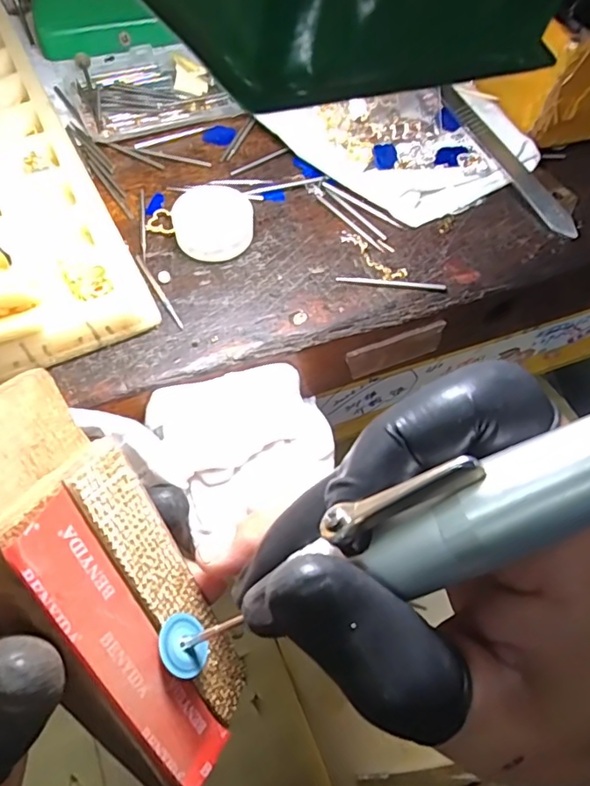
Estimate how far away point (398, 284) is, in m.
0.214
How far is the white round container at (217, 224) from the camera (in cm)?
22.0
